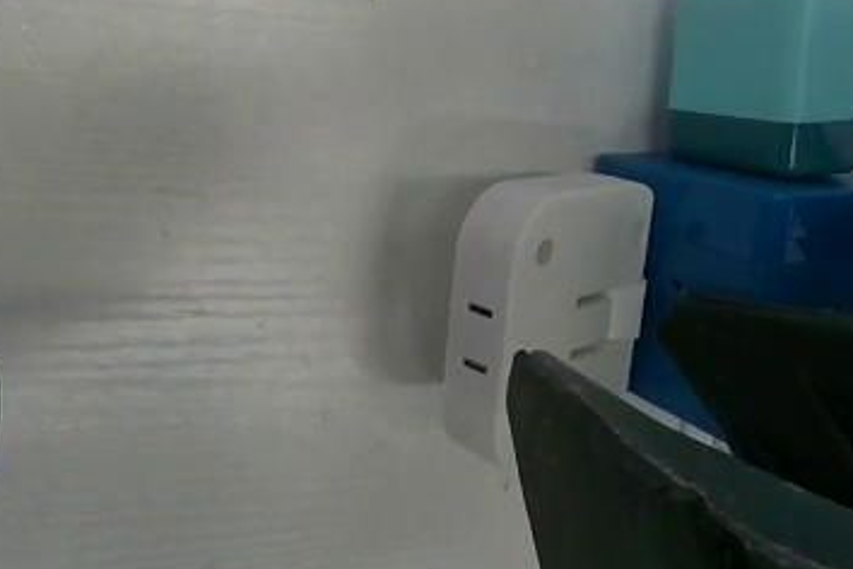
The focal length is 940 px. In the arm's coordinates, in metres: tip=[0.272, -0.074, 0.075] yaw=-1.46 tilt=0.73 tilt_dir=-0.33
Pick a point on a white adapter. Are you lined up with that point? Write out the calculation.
White adapter: pixel (550, 249)
Going straight down, the gripper lands at: (158, 265)
Gap right in the image ≈ 0.079 m
Gap up in the image ≈ 0.005 m
Image right, in the arm's axes = (cos(yaw), sin(yaw)) = (cos(-1.46), sin(-1.46)) = (0.111, -0.994)
Image up, in the arm's axes = (-sin(yaw), cos(yaw)) = (0.994, 0.111)
Move = gap right * image right + gap up * image up = 0.079 * (0.111, -0.994) + 0.005 * (0.994, 0.111) = (0.014, -0.078) m
Goal = tip + move = (0.272, -0.074) + (0.014, -0.078) = (0.286, -0.152) m
Distance to move = sqrt(0.014^2 + (-0.078)^2) = 0.079 m
Lined up (within 0.02 m)? 0.079 >= 0.02, so no
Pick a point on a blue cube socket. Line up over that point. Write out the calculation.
Blue cube socket: pixel (769, 56)
Going straight down, the gripper lands at: (158, 265)
Gap right in the image ≈ 0.133 m
Gap up in the image ≈ 0.048 m
Image right, in the arm's axes = (cos(yaw), sin(yaw)) = (cos(-1.46), sin(-1.46)) = (0.111, -0.994)
Image up, in the arm's axes = (-sin(yaw), cos(yaw)) = (0.994, 0.111)
Move = gap right * image right + gap up * image up = 0.133 * (0.111, -0.994) + 0.048 * (0.994, 0.111) = (0.062, -0.127) m
Goal = tip + move = (0.272, -0.074) + (0.062, -0.127) = (0.334, -0.201) m
Distance to move = sqrt(0.062^2 + (-0.127)^2) = 0.141 m
Lined up already (within 0.02 m)? 0.141 >= 0.02, so no
